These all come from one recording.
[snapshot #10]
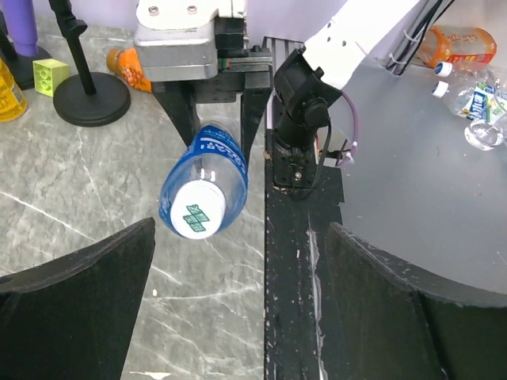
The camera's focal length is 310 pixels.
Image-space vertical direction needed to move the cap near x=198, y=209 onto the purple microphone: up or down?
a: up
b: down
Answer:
a
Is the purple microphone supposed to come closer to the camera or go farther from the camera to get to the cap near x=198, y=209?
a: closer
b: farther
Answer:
a
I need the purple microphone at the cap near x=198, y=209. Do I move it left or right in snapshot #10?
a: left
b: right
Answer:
b
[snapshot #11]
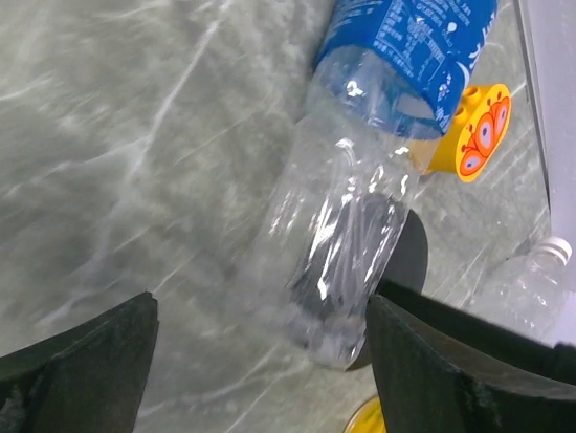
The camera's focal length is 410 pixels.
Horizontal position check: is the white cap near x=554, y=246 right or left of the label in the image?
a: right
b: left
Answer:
a
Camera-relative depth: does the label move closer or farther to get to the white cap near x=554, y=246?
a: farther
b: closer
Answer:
a
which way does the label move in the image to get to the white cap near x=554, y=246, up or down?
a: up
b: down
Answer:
b
